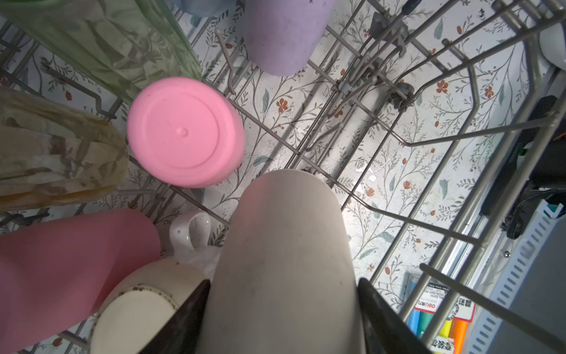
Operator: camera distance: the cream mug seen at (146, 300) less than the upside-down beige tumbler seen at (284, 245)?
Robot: No.
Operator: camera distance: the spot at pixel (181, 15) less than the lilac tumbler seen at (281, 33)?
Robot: No.
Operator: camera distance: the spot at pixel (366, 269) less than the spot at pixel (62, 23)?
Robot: No.
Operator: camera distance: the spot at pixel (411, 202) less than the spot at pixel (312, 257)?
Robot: No.
